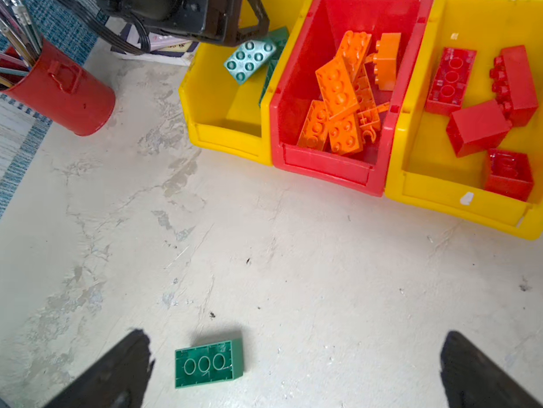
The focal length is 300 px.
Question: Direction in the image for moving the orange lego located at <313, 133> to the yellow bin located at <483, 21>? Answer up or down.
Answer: up

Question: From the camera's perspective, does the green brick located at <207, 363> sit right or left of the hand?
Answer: left

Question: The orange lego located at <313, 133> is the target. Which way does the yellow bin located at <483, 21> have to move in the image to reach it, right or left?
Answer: left

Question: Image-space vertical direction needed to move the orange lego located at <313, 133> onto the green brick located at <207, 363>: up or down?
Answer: down

